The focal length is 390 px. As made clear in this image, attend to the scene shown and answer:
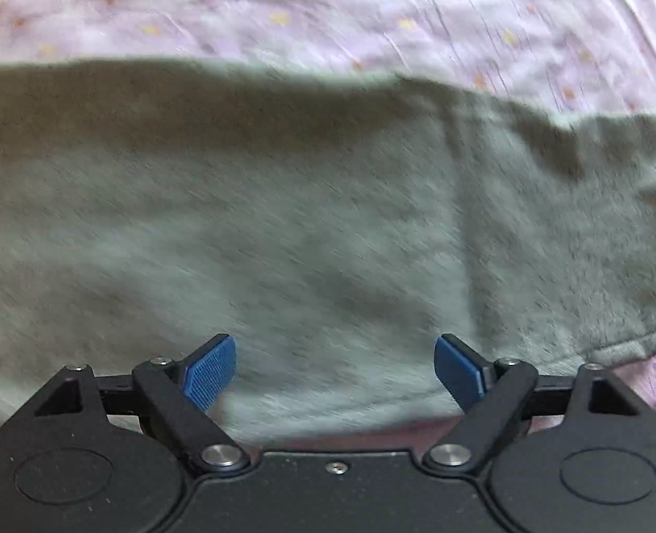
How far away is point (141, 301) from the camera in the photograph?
0.545 feet

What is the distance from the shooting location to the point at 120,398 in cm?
8.9

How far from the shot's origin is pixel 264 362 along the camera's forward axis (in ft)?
0.552

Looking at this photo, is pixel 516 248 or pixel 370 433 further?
pixel 516 248

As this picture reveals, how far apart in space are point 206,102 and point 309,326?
11.7 centimetres

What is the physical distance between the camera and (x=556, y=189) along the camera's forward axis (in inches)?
7.64

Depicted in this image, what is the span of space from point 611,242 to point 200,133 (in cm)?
24.3

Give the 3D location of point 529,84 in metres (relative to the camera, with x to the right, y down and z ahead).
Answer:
(0.136, -0.122, 0.217)

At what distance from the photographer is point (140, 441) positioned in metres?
0.061

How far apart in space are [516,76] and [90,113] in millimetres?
260

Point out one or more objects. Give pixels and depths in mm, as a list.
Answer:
- grey pants (312, 222): 181 mm

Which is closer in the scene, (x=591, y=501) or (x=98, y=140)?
(x=591, y=501)

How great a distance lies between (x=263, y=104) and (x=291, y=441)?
0.513ft

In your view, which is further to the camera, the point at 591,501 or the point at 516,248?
the point at 516,248

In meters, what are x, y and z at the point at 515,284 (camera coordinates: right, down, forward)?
(0.097, 0.010, 0.187)

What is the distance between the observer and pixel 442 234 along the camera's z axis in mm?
186

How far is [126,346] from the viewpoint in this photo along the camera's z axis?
0.531 feet

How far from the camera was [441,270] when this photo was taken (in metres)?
0.184
